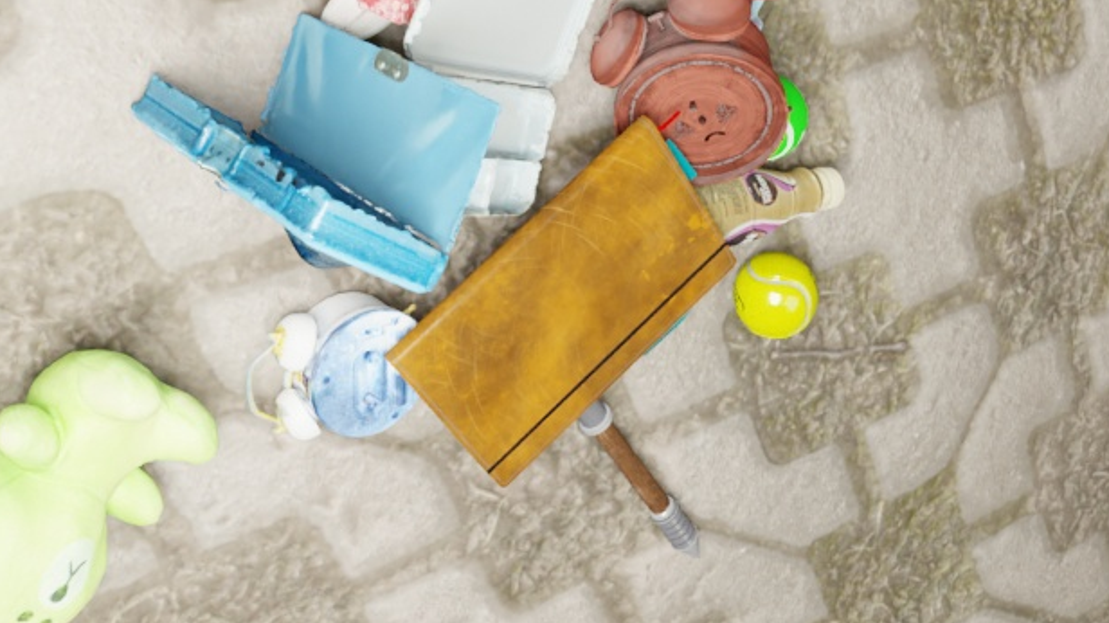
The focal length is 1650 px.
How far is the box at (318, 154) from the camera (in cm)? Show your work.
Edges: (150, 77), (462, 222)
Physical size ~ 19.1 cm
Size in pixels = sqrt((462 - 150)**2 + (222 - 77)**2) = 344 px
Distance = focal length * physical size / size in pixels = 1650 * 19.1 / 344 = 91.6 cm
